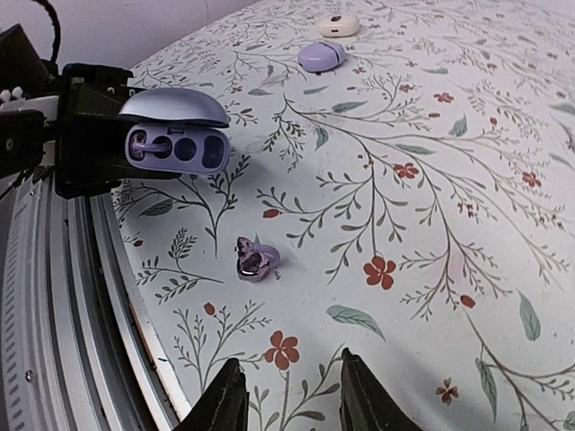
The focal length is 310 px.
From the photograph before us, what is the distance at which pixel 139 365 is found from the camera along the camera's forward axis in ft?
0.521

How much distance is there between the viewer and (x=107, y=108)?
0.531ft

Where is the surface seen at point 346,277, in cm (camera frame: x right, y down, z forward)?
(3.0, 3.3, 15.4)

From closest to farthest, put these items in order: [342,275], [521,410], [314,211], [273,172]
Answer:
1. [521,410]
2. [342,275]
3. [314,211]
4. [273,172]

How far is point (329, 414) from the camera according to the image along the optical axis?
115 mm

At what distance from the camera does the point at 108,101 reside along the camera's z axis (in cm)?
16.1

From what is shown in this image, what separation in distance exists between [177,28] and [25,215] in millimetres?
538

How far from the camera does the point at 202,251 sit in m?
0.189

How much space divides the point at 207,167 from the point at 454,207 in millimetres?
144

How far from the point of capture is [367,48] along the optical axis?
0.307 meters

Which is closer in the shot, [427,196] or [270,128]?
[427,196]

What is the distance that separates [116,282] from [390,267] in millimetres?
190

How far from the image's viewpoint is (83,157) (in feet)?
0.568

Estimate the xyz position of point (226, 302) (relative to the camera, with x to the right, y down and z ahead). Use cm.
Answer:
(-3.4, 4.9, 16.3)

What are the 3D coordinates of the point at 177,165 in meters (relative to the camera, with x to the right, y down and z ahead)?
(-0.063, -0.027, 0.164)

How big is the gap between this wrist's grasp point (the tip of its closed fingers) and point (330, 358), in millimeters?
44

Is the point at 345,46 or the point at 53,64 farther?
the point at 345,46

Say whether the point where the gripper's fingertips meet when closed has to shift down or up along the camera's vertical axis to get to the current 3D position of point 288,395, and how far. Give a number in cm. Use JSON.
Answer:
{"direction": "down", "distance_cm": 3.2}

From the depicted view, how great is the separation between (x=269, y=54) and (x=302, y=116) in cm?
16.6

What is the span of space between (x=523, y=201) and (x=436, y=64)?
7.12 inches

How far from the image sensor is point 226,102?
0.986ft

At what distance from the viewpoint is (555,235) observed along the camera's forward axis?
0.130m

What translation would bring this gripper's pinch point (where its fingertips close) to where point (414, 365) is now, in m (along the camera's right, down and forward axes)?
(0.055, 0.016, 0.025)

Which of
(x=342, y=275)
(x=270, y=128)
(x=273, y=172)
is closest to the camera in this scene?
(x=342, y=275)

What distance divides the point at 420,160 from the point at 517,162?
0.072 m

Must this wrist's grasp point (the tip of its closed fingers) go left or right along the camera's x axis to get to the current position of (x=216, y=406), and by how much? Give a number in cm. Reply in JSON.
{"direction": "left", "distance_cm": 1.9}

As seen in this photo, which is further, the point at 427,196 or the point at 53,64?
the point at 53,64
